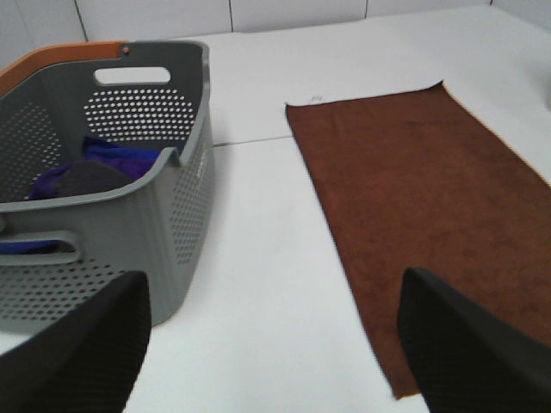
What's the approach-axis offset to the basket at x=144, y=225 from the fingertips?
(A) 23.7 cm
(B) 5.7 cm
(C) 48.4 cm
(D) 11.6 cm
A

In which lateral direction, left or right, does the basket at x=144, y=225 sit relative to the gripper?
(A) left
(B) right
A

